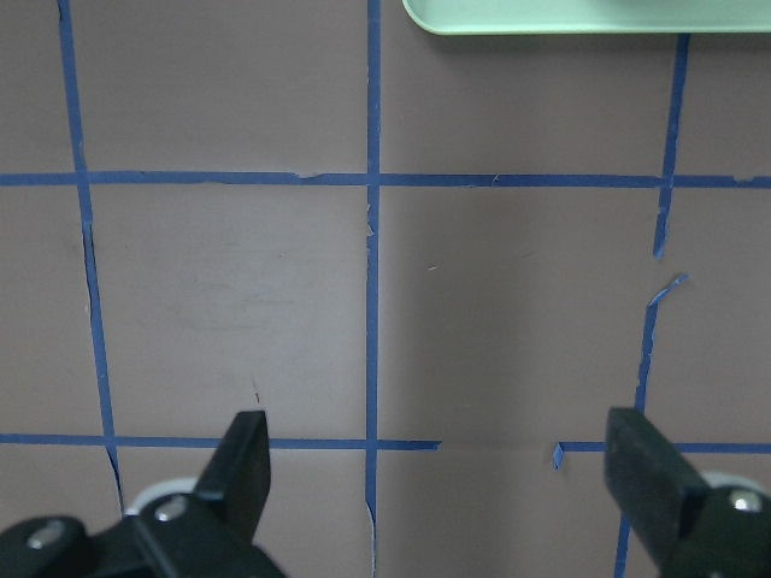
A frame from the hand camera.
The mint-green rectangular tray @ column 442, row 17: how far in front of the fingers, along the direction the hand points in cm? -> 31.5 cm more.
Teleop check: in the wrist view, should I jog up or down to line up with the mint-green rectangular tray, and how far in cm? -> Move 18.4 cm up.
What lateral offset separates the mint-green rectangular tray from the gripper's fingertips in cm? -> For the mint-green rectangular tray: 1.7 cm to the right.
